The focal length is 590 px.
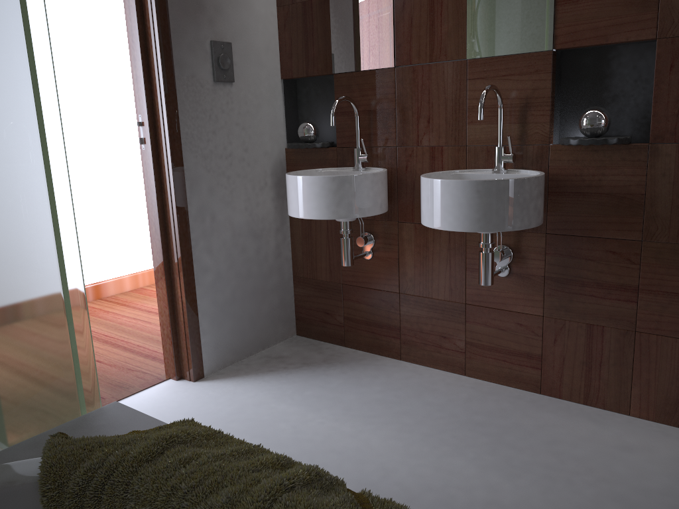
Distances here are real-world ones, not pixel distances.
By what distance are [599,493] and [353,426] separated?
813 millimetres

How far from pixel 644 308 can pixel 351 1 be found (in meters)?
1.64

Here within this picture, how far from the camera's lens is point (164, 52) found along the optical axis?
2.24 metres

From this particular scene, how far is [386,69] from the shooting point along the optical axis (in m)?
2.40

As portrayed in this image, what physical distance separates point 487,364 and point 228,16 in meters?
1.80

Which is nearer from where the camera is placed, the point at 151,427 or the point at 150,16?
the point at 151,427

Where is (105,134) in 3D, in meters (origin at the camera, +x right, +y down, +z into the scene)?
(-1.50, -0.77, 3.78)

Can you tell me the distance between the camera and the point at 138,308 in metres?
3.60

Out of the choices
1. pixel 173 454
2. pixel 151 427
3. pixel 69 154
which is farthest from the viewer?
pixel 69 154

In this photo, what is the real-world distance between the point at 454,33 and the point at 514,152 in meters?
0.50

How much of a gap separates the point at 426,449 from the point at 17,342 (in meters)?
1.28

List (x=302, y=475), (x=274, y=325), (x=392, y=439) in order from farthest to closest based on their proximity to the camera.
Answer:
(x=274, y=325) > (x=392, y=439) > (x=302, y=475)

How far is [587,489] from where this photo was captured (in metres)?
1.69

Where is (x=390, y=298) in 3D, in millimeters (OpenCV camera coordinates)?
(229, 197, 2622)

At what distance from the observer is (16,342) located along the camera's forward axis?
1184 millimetres

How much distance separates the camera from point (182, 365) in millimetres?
2545

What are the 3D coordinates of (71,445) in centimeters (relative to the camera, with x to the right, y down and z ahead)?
(-48, 34, 106)

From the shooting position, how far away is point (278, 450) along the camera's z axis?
6.45 ft

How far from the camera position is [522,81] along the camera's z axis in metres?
2.09

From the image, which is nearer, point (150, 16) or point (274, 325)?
point (150, 16)

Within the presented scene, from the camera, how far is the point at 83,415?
1301 mm

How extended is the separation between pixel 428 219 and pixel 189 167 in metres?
1.02

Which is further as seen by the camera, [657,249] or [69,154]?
[69,154]
